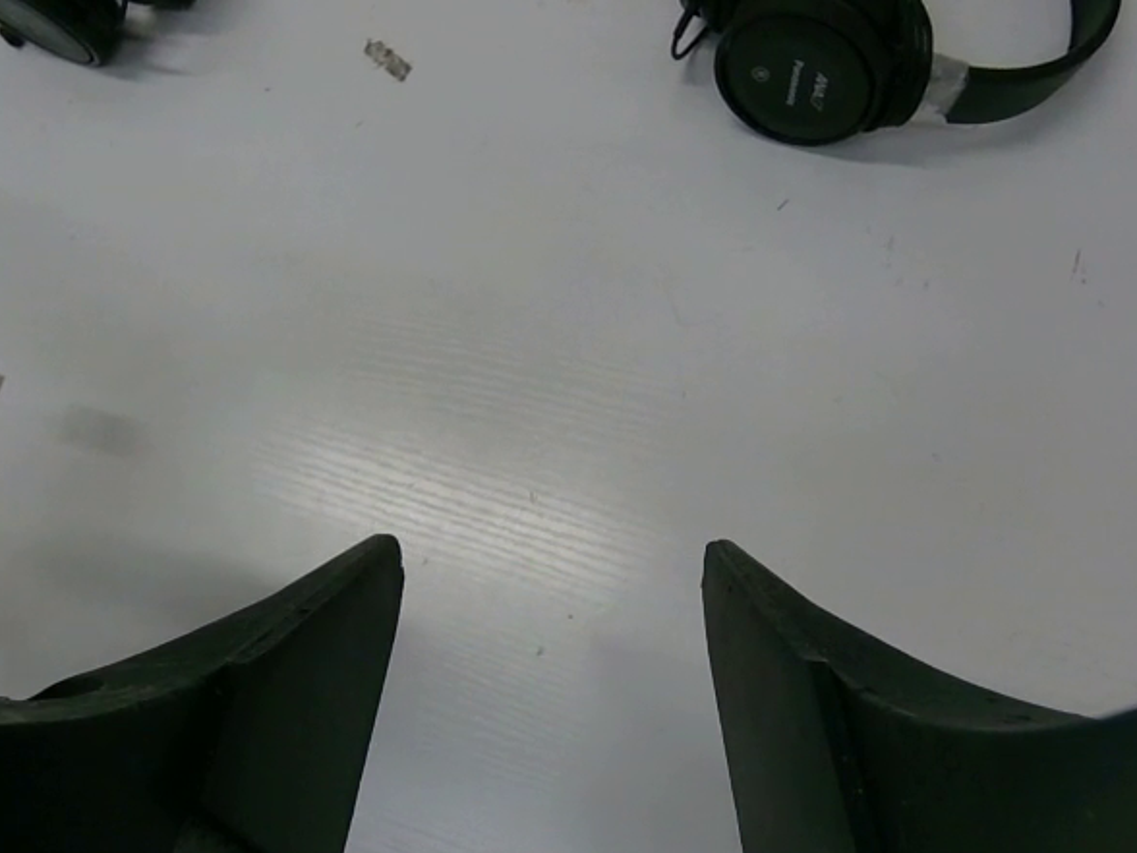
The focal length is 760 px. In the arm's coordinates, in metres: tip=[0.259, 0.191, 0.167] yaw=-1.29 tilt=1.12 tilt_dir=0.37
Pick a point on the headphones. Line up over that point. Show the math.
Headphones: pixel (816, 72)
Spot straight below the gripper: (639, 601)
Gap right in the image ≈ 0.076 m
Gap up in the image ≈ 0.194 m
Image right, in the arm's axes = (cos(yaw), sin(yaw)) = (cos(-1.29), sin(-1.29)) = (0.277, -0.961)
Image up, in the arm's axes = (-sin(yaw), cos(yaw)) = (0.961, 0.277)
Move = gap right · image right + gap up · image up = 0.076 · (0.277, -0.961) + 0.194 · (0.961, 0.277) = (0.207, -0.019) m
Target = tip + move = (0.259, 0.191) + (0.207, -0.019) = (0.466, 0.172) m
Distance to move = √(0.207² + (-0.019)²) = 0.208 m
Already lined up (within 0.02 m)? 0.208 ≥ 0.02, so no
